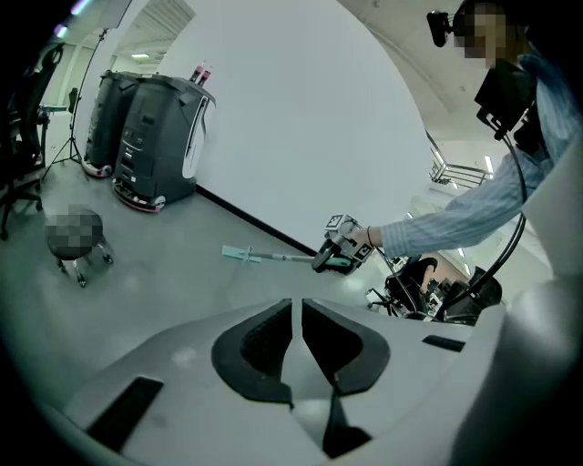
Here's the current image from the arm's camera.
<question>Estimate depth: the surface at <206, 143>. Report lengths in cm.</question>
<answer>121.5</answer>
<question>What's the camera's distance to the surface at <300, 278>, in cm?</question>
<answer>140.2</answer>
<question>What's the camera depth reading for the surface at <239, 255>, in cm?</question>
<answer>116.7</answer>
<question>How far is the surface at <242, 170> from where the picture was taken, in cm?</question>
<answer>139.1</answer>
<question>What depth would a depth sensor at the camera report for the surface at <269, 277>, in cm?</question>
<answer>117.4</answer>
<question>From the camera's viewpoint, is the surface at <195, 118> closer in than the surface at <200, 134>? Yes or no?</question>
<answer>Yes</answer>
